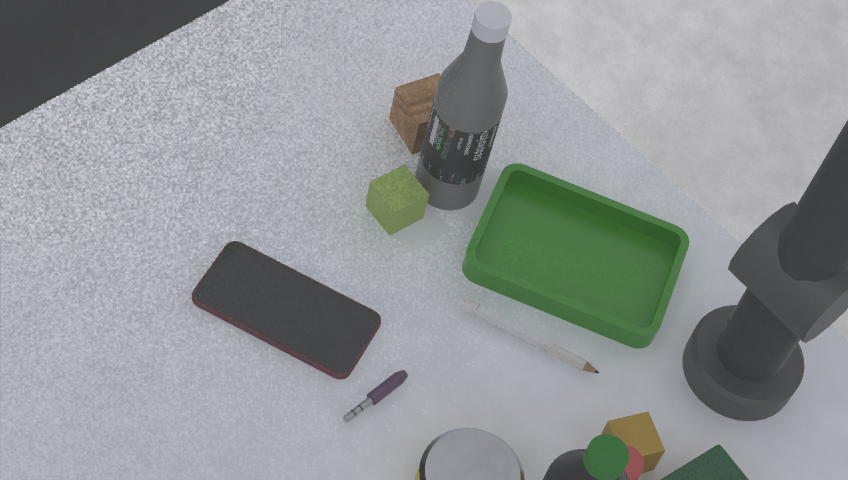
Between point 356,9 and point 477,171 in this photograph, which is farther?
point 356,9

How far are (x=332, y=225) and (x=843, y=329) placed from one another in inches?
53.02

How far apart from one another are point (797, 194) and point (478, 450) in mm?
1529

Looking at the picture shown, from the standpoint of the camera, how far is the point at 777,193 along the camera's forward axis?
269.7 cm

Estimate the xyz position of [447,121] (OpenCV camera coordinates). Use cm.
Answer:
(2.0, -10.0, 138.0)

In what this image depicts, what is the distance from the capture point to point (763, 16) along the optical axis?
114.93 inches

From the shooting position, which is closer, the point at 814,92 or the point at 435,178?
the point at 435,178

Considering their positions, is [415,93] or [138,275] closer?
[138,275]

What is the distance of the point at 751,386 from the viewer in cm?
137.9

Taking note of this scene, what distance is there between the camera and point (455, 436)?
1.31 metres

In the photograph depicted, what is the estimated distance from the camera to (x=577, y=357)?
4.588 ft

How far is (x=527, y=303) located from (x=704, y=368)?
0.16m

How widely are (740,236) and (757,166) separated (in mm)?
153

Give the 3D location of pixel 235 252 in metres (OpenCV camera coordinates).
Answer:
(-0.162, 0.011, 1.407)

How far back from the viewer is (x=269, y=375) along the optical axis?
1.35 metres

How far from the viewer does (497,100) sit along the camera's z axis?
1.36 metres

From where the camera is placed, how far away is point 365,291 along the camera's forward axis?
4.642 feet

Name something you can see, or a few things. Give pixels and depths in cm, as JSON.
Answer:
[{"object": "bottle", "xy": [466, 113], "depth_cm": 136.2}, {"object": "cube", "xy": [397, 200], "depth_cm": 142.7}]
